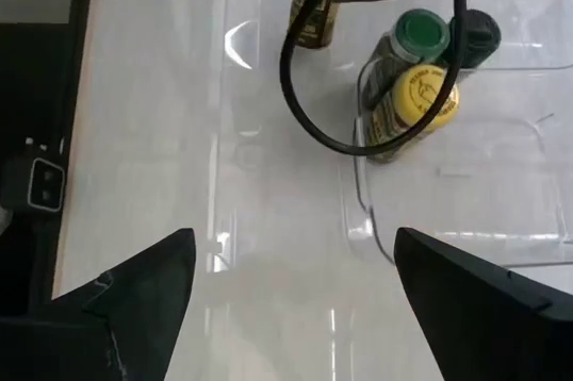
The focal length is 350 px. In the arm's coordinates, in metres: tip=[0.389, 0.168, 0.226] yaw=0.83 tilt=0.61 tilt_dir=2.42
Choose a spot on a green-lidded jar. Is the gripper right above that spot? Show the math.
Green-lidded jar: pixel (413, 45)
Spot straight below the gripper: (283, 270)
Error right in the image ≈ 0.100 m
Error up in the image ≈ 0.170 m
Image right, in the arm's axes = (cos(yaw), sin(yaw)) = (cos(0.83), sin(0.83)) = (0.675, 0.738)
Image up, in the arm's axes = (-sin(yaw), cos(yaw)) = (-0.738, 0.675)
Move = error right * image right + error up * image up = 0.100 * (0.675, 0.738) + 0.170 * (-0.738, 0.675) = (-0.058, 0.189) m
Goal = tip + move = (0.389, 0.168) + (-0.058, 0.189) = (0.331, 0.357) m
Length of the move = sqrt((-0.058)^2 + 0.189^2) = 0.198 m
Lined up (within 0.02 m)? 0.198 >= 0.02, so no
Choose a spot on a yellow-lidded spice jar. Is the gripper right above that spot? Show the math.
Yellow-lidded spice jar: pixel (404, 105)
Spot straight below the gripper: (283, 270)
Error right in the image ≈ 0.087 m
Error up in the image ≈ 0.116 m
Image right, in the arm's axes = (cos(yaw), sin(yaw)) = (cos(0.83), sin(0.83)) = (0.675, 0.738)
Image up, in the arm's axes = (-sin(yaw), cos(yaw)) = (-0.738, 0.675)
Move = error right * image right + error up * image up = 0.087 * (0.675, 0.738) + 0.116 * (-0.738, 0.675) = (-0.027, 0.143) m
Goal = tip + move = (0.389, 0.168) + (-0.027, 0.143) = (0.362, 0.311) m
Length of the move = sqrt((-0.027)^2 + 0.143^2) = 0.146 m
Lined up (within 0.02 m)? 0.146 >= 0.02, so no
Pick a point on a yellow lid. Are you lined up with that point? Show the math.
Yellow lid: pixel (418, 84)
Spot straight below the gripper: (283, 270)
Error right in the image ≈ 0.096 m
Error up in the image ≈ 0.132 m
Image right, in the arm's axes = (cos(yaw), sin(yaw)) = (cos(0.83), sin(0.83)) = (0.675, 0.738)
Image up, in the arm's axes = (-sin(yaw), cos(yaw)) = (-0.738, 0.675)
Move = error right * image right + error up * image up = 0.096 * (0.675, 0.738) + 0.132 * (-0.738, 0.675) = (-0.033, 0.160) m
Goal = tip + move = (0.389, 0.168) + (-0.033, 0.160) = (0.356, 0.328) m
Length of the move = sqrt((-0.033)^2 + 0.160^2) = 0.163 m
Lined up (within 0.02 m)? 0.163 >= 0.02, so no
